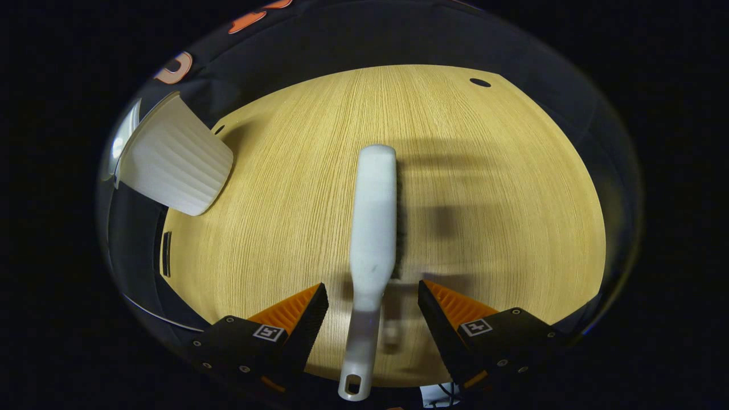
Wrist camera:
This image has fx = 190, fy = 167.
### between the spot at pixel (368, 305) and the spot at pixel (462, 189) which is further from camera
The spot at pixel (462, 189).

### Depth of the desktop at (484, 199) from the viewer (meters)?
Around 0.17m.

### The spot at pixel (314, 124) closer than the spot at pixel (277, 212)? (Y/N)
N.

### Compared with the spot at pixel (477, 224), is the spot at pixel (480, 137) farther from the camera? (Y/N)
Y.

